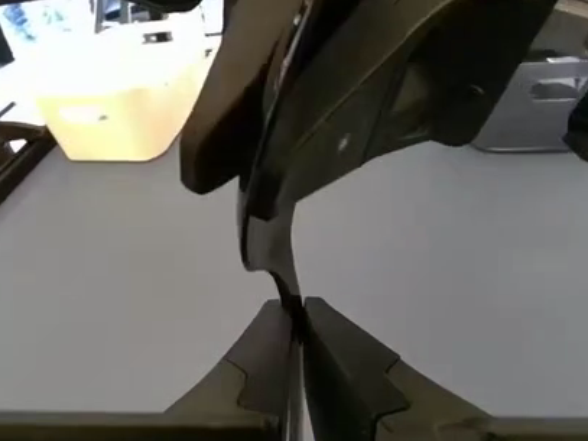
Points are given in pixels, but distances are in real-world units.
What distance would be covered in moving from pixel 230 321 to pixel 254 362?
0.241m

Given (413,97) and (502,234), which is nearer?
(413,97)

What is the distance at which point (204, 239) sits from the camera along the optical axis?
0.370 meters

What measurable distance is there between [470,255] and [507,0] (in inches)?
10.07

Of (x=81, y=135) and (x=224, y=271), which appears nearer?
(x=224, y=271)

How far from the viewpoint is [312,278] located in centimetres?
32.7

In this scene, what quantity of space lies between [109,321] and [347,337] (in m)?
0.273

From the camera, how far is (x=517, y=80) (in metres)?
0.365

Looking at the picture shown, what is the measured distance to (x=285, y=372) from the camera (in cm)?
6.9

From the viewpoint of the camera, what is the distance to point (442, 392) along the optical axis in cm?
6.6

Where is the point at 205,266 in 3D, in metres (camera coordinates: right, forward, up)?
(-0.067, 0.346, -0.035)

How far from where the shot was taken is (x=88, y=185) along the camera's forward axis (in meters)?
0.449

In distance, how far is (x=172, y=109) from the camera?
484 mm

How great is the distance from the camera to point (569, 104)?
370mm

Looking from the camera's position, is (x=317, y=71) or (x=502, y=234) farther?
(x=502, y=234)

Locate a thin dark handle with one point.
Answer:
(295, 391)

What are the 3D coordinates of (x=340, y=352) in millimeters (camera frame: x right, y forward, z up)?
(7, 77, -22)

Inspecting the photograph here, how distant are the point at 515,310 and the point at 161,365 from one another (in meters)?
0.219
